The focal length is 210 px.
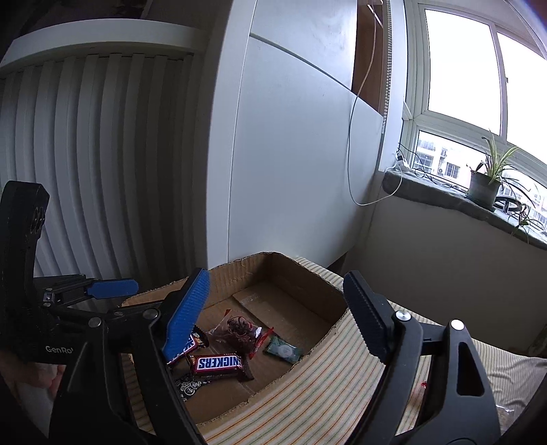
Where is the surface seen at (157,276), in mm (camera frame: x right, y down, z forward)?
(-229, 117, 352)

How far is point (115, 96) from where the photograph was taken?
19.8 centimetres

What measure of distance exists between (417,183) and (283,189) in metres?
0.527

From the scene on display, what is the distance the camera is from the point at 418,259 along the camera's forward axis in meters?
0.603

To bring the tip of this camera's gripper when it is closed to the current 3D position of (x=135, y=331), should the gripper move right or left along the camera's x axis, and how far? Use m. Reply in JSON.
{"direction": "left", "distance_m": 0.054}

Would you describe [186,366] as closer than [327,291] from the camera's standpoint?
Yes

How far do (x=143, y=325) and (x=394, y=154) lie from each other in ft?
3.388

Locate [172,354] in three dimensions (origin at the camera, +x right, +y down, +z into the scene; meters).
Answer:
(-0.039, 0.053, 0.061)

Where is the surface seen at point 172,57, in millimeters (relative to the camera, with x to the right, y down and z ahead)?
(-158, -245, 227)

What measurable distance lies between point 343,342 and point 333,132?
38.1 centimetres

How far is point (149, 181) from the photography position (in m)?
0.290

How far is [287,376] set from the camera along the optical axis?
0.155 meters

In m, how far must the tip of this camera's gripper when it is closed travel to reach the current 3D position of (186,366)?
0.168

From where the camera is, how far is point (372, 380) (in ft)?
0.598

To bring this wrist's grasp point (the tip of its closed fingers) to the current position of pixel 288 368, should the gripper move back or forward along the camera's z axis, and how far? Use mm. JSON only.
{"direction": "forward", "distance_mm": 72}

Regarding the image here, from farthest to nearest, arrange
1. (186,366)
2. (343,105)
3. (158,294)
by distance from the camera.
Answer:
(343,105)
(158,294)
(186,366)

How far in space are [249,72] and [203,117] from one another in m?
0.081

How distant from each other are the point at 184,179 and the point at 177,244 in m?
0.137

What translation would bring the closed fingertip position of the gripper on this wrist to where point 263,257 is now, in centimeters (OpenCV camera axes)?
(-2.0, 2.9, 20.4)

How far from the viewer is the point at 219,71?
0.180 metres

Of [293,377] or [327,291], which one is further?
[327,291]

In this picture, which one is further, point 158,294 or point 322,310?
point 322,310

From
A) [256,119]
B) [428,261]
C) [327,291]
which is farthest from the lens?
[428,261]

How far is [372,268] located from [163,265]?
0.716 meters

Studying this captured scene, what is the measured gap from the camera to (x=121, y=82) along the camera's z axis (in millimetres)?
195

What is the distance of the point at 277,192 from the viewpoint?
0.335m

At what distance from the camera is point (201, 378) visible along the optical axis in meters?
0.160
